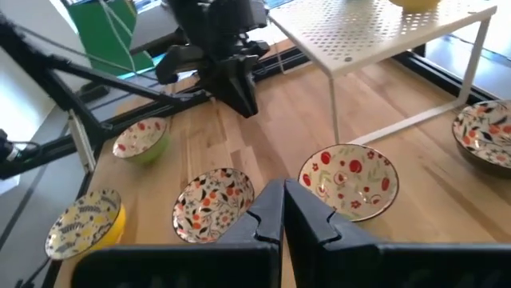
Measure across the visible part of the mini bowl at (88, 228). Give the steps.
Real size ≈ 12.7 cm
Opposite edges: (46, 239), (124, 209)
Size in the image = √((124 − 46)² + (239 − 209)²) = 84 px
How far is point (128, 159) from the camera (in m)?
0.50
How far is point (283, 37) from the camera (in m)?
0.78
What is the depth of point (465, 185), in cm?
33.5
